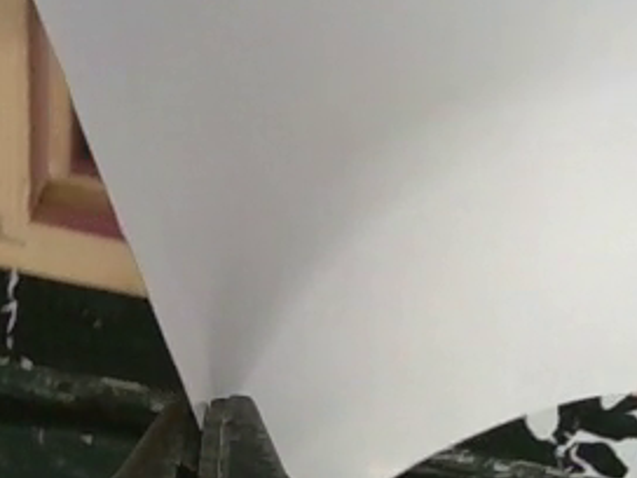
The camera sees pixel (567, 90) at a depth of 7.8 inches.
The estimated depth of pixel (193, 45) from the camera is 7.4 inches.
The direct distance between pixel (141, 167) and pixel (22, 214) works out to 1.5 inches.
From the lens, pixel (495, 62) is about 7.6 inches away.
For pixel (71, 390) versus pixel (141, 167), the deeper object is pixel (71, 390).
